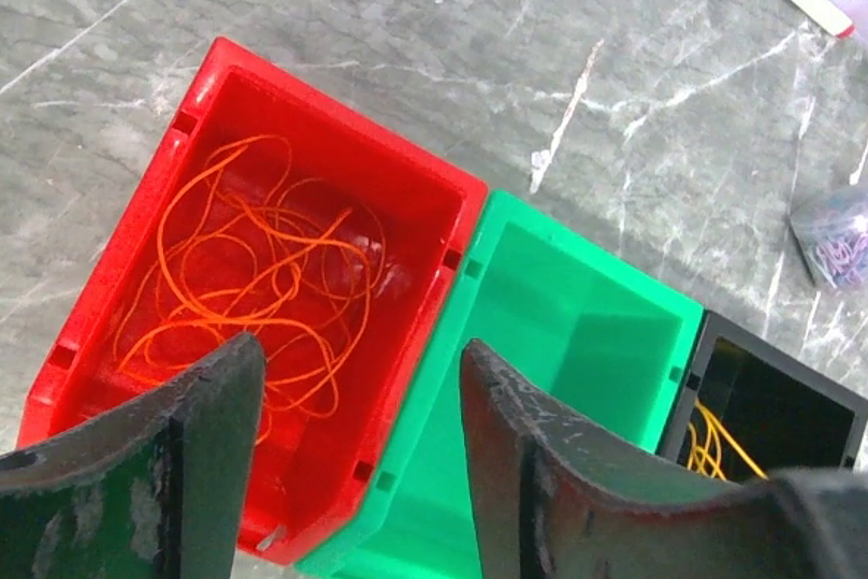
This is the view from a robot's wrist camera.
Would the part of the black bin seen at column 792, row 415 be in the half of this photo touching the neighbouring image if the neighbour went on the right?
Yes.
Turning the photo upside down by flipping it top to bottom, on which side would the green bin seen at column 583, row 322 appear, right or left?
Right.
